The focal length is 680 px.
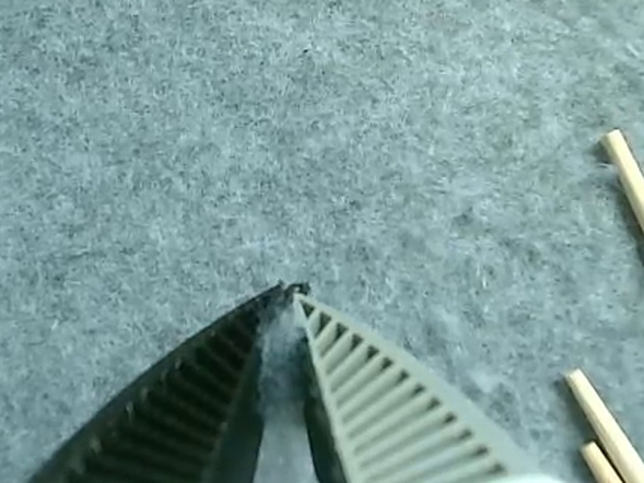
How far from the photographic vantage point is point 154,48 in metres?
0.18

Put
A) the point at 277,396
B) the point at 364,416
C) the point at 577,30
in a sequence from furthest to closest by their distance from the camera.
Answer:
the point at 577,30, the point at 277,396, the point at 364,416

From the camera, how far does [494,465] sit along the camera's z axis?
0.09 meters

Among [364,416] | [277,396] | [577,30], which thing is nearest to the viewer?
[364,416]

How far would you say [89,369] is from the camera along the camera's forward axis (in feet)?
0.56

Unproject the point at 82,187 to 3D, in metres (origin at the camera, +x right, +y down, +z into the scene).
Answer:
(-0.064, -0.014, 0.180)

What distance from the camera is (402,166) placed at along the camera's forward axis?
0.575 feet

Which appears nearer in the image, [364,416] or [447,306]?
[364,416]

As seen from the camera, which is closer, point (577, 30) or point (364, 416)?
point (364, 416)

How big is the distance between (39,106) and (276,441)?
109 millimetres

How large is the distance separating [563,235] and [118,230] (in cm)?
11.3

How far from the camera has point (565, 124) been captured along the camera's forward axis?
0.17 meters

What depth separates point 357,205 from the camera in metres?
0.17

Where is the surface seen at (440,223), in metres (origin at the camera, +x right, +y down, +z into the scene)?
(0.030, -0.005, 0.172)

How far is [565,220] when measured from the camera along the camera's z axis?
17.1cm

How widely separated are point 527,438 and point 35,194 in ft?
0.45

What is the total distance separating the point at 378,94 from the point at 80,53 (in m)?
0.08

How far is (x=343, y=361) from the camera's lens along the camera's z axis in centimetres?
11.4

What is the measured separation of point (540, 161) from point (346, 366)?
9.0 centimetres

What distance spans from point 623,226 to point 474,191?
3.7 cm

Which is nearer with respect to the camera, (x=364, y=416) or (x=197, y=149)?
(x=364, y=416)

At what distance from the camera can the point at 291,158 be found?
0.18 meters

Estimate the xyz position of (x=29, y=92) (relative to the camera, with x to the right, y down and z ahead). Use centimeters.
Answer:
(-8.0, -4.1, 18.5)
